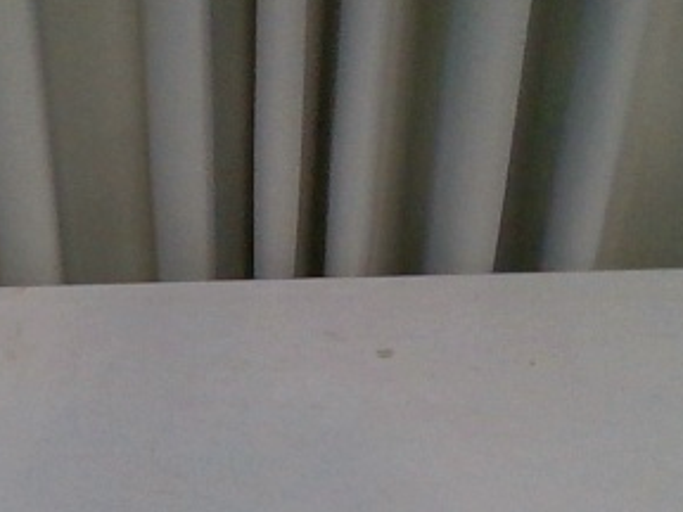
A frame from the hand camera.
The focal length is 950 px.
farther of the surface at 17,169 and the surface at 221,361	surface at 17,169
the surface at 622,442 depth value (cm)	43.9
z offset the surface at 584,261 from the surface at 347,430 (cm)	19.5
the surface at 347,430 distance from the surface at 17,169 (cm)	26.9
depth to the surface at 636,88 (cm)	59.0
camera depth of the surface at 482,119 (cm)	57.9
the surface at 622,442 to the surface at 636,88 dist (cm)	23.8
